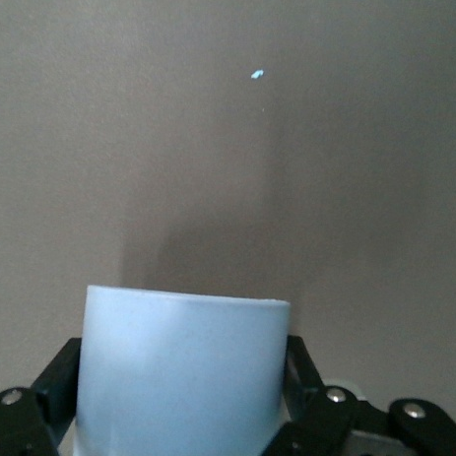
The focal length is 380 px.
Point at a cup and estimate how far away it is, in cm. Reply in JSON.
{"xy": [181, 369], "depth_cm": 11.2}
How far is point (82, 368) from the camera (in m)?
0.13
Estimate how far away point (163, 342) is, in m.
0.11
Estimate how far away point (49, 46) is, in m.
0.22
